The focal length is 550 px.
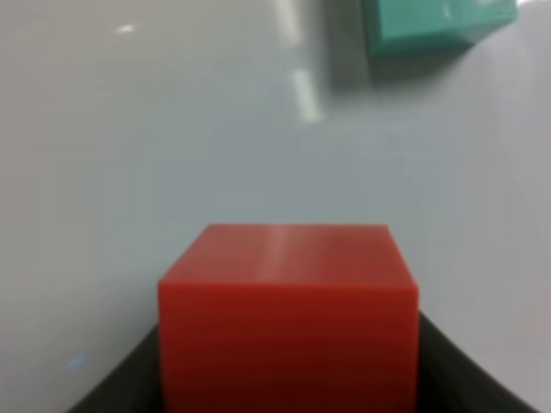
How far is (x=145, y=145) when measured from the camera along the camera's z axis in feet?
1.71

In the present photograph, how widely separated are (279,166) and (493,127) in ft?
0.65

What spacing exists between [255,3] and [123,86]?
0.470 feet

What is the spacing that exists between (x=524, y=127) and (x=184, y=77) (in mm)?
310

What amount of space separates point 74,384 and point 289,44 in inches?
15.45

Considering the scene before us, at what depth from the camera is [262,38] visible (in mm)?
503

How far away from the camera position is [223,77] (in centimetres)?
51.0

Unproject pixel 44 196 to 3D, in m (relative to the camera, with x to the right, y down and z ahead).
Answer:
(-0.221, -0.010, 0.526)

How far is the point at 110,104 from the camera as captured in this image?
51.5 cm

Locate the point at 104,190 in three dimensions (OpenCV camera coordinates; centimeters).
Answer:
(-16.3, -1.6, 52.5)

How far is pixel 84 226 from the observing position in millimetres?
529

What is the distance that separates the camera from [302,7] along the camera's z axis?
49.7 centimetres

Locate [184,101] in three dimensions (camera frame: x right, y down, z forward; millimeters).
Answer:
(-85, -98, 514)

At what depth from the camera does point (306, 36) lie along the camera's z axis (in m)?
0.50

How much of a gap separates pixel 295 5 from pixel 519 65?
0.20 m

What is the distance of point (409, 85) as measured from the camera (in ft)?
1.65

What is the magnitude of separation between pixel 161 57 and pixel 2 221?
0.22 meters

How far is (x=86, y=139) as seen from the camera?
520mm
